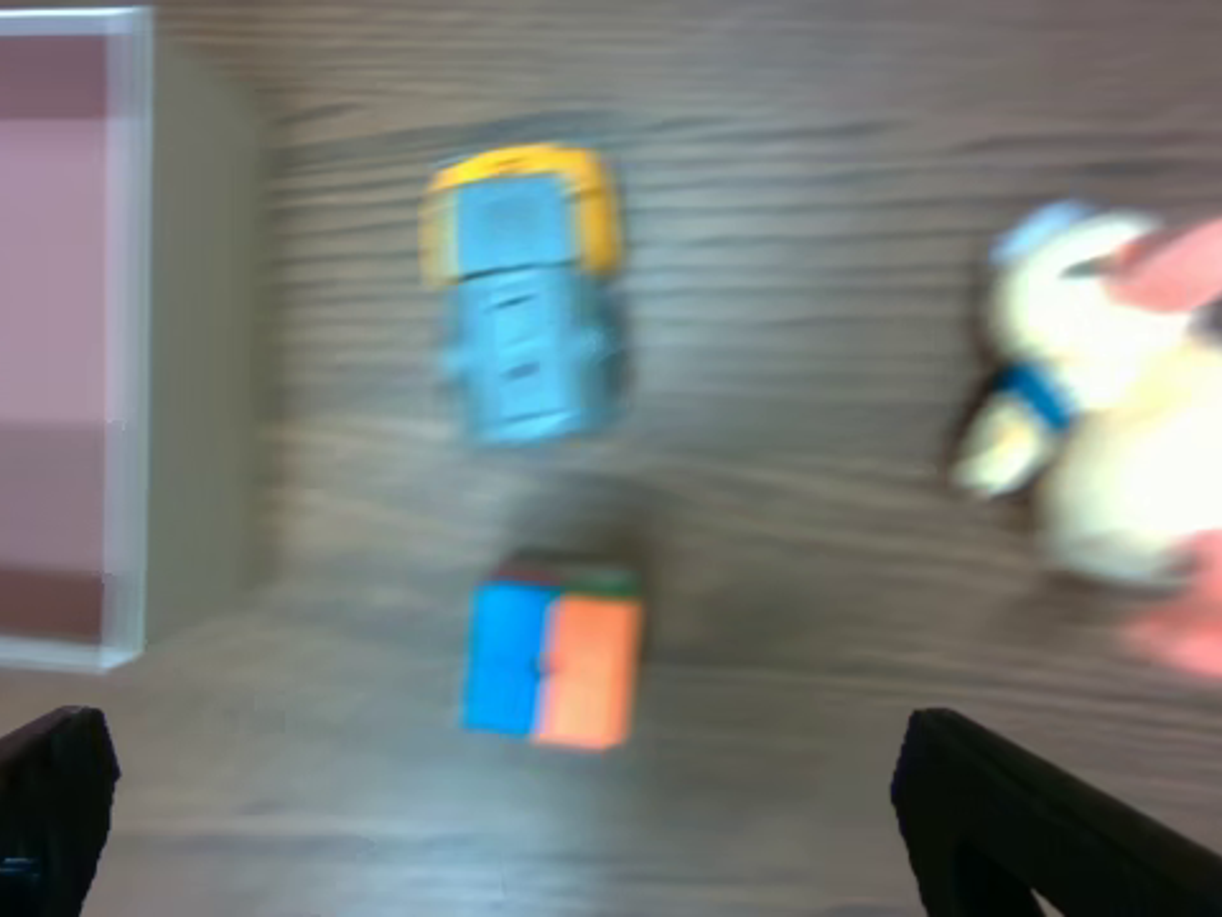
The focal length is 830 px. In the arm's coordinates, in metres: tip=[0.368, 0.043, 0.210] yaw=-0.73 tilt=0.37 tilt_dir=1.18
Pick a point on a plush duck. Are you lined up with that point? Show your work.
Plush duck: pixel (1141, 406)
Where the gripper would land: (570, 501)
Error right in the picture ≈ 0.164 m
Error up in the picture ≈ 0.038 m
Picture right, in the arm's axes = (cos(yaw), sin(yaw)) = (cos(-0.73), sin(-0.73)) = (0.745, -0.667)
Picture up, in the arm's axes = (-sin(yaw), cos(yaw)) = (0.667, 0.745)
Move = error right × picture right + error up × picture up = 0.164 × (0.745, -0.667) + 0.038 × (0.667, 0.745) = (0.148, -0.081) m
Target = tip + move = (0.368, 0.043) + (0.148, -0.081) = (0.516, -0.038) m
Length of the move = √(0.148² + (-0.081)²) = 0.169 m
Lined up (within 0.02 m)? 0.169 ≥ 0.02, so no
